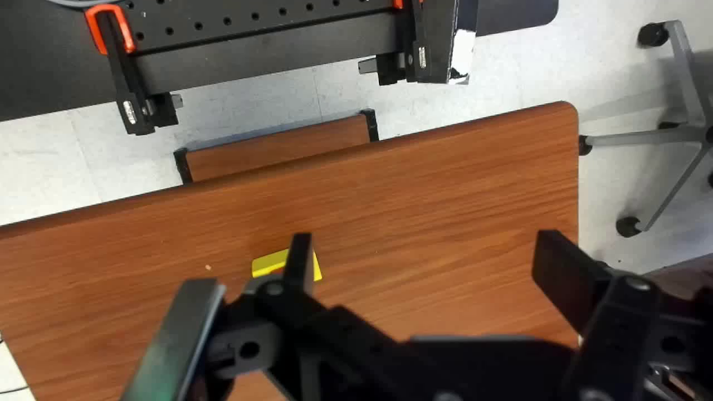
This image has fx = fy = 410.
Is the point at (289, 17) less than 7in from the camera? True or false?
False.

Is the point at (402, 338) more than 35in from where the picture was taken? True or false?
False.

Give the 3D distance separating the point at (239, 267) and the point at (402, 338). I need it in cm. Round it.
About 20cm.

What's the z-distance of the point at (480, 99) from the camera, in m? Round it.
About 1.18m from the camera.

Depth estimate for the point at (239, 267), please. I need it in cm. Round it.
40cm, roughly.

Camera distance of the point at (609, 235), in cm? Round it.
Depth: 141cm.

